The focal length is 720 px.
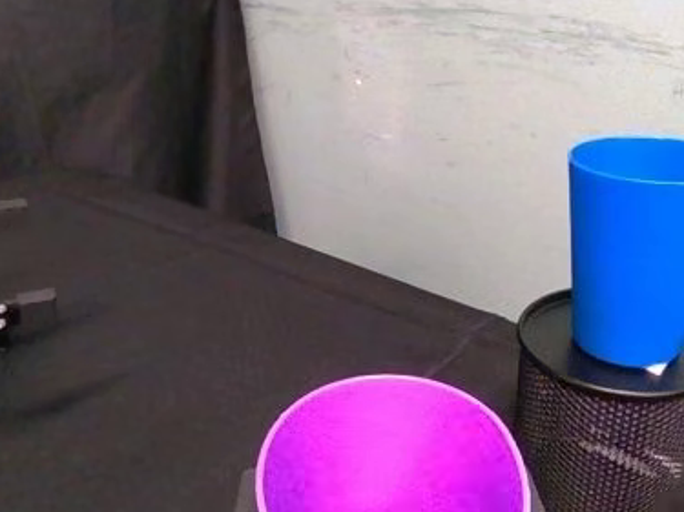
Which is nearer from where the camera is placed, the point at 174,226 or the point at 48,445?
the point at 48,445

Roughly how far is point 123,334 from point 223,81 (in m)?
0.571

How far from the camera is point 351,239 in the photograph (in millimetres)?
1017

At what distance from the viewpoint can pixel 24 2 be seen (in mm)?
789

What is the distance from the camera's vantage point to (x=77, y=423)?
0.424m

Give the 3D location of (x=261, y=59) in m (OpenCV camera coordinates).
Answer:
(-0.114, -0.278, 1.015)

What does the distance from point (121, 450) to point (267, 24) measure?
0.721 meters

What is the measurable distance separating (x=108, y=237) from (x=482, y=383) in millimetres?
390

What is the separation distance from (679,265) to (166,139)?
798mm

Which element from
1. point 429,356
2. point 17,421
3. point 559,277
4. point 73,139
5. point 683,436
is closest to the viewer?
point 683,436

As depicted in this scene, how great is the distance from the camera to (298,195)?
1066 mm

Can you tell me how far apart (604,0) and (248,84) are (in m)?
0.521

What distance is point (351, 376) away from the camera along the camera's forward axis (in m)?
0.460

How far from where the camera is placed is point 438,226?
35.13 inches

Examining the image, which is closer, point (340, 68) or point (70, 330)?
point (70, 330)

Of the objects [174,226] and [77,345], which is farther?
[174,226]

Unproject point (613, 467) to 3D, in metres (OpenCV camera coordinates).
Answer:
(0.111, 0.087, 0.294)

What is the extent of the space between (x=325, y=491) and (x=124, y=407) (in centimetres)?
30.1

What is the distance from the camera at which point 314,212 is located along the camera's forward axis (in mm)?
1052

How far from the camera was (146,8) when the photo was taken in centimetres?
88.8

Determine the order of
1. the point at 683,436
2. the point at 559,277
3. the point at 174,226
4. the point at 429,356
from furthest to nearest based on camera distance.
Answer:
the point at 559,277
the point at 174,226
the point at 429,356
the point at 683,436

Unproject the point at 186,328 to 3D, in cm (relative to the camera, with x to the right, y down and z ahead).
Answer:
(-11.2, 5.3, 51.8)

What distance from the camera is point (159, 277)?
59.1cm
